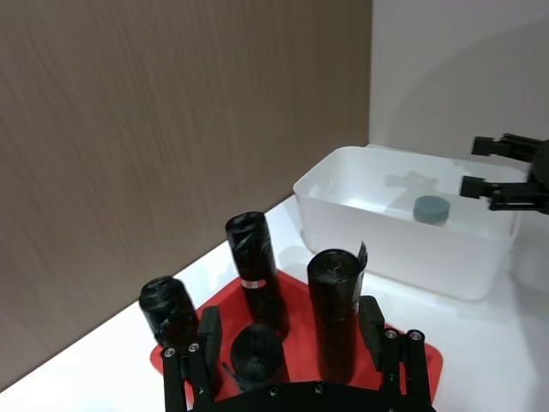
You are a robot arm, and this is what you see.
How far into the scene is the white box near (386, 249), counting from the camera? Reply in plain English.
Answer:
About 0.461 metres.
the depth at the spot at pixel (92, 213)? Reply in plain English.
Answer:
Looks like 0.433 metres.
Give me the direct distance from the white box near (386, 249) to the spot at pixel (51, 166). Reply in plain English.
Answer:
My estimate is 0.429 metres.
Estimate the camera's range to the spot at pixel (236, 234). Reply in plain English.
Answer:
Its depth is about 0.356 metres.
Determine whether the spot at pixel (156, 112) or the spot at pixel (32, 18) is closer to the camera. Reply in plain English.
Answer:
I'd say the spot at pixel (32, 18).
